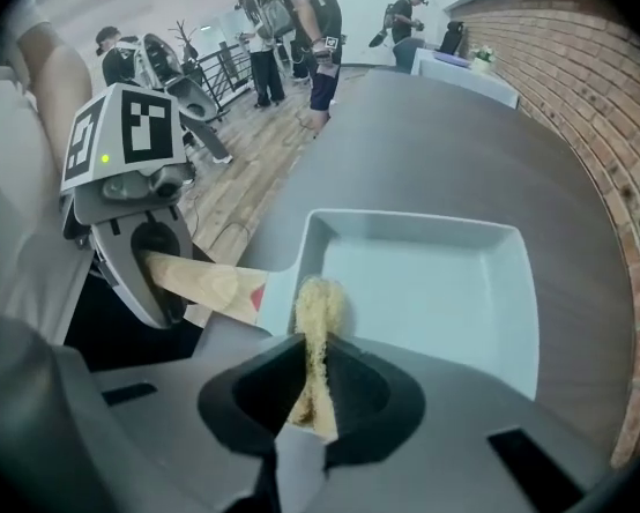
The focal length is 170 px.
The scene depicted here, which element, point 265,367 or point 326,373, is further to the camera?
point 326,373

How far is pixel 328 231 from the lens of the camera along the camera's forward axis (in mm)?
166

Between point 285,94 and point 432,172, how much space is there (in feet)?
10.125

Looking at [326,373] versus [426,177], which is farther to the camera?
[426,177]

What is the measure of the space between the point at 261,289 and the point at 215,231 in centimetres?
124.3

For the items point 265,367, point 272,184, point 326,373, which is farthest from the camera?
point 272,184

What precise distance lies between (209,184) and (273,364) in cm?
176.4

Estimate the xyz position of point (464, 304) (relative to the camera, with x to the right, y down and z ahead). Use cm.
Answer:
(12.8, 4.3, 12.8)

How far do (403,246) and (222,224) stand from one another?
4.184 feet

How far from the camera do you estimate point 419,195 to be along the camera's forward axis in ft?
0.605

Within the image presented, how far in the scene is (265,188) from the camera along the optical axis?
1.221m

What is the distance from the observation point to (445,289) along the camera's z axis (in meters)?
0.137

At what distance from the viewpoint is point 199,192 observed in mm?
1332

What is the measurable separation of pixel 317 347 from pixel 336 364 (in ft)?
0.054

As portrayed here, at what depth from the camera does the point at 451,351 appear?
0.115 metres

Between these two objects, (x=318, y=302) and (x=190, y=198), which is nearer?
(x=318, y=302)

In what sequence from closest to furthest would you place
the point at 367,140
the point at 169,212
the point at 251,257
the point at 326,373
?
the point at 326,373
the point at 169,212
the point at 251,257
the point at 367,140

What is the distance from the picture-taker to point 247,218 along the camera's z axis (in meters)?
1.129

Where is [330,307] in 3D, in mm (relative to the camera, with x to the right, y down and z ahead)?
(8, 37, 122)

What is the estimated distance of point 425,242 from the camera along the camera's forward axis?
152 millimetres

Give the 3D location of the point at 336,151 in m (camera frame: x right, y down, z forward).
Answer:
(0.025, -0.152, 0.230)

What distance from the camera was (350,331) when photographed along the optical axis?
0.136 metres

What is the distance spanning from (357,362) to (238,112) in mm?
3160
